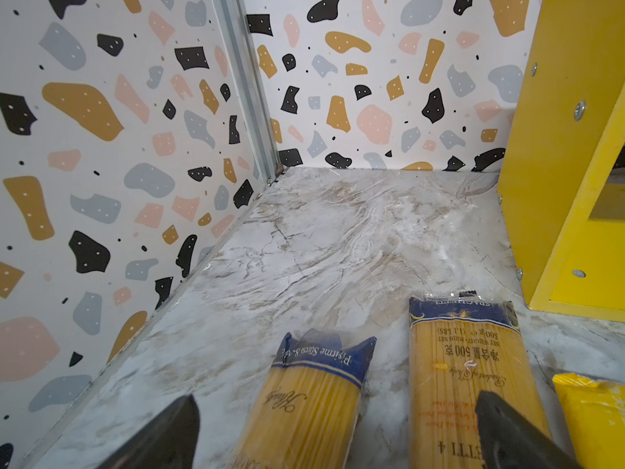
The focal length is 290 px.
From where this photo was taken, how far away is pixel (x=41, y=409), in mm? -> 269 millimeters
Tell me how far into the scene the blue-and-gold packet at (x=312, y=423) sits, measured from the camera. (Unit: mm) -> 156 millimeters
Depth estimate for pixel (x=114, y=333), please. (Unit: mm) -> 325 millimeters
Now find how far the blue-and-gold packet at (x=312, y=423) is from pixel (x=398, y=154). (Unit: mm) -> 422 millimeters
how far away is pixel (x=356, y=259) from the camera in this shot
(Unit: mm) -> 307 millimeters
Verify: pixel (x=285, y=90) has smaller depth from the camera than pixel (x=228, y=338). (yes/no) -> no
